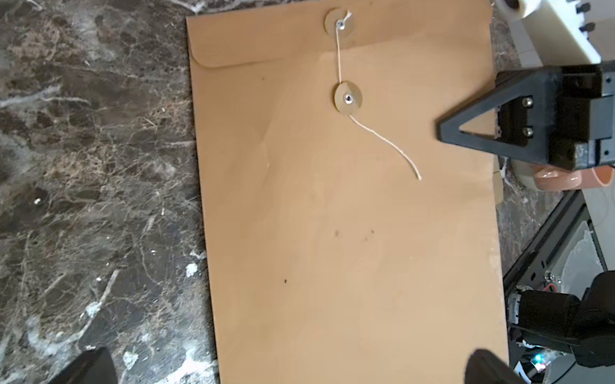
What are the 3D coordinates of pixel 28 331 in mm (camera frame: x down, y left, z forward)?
(75, 160, 200)

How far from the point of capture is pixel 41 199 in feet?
0.677

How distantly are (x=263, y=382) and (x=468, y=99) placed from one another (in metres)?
0.256

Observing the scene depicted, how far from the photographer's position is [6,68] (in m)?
0.200

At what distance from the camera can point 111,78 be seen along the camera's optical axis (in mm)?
233

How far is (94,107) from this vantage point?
226 mm

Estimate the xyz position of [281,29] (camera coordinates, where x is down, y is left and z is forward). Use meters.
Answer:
(-0.115, 0.020, 0.262)

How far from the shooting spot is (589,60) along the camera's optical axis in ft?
0.864

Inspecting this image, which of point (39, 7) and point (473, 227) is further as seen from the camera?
point (473, 227)

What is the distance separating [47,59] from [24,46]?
13 millimetres

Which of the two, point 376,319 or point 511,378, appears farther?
point 376,319

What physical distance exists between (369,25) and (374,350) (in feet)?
0.770

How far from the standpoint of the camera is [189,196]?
258 mm

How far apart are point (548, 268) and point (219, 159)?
0.527 meters

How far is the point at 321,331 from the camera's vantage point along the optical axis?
0.275 metres

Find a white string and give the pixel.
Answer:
(408, 159)

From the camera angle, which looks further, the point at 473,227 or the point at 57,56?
the point at 473,227

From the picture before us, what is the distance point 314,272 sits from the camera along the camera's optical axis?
0.273 meters
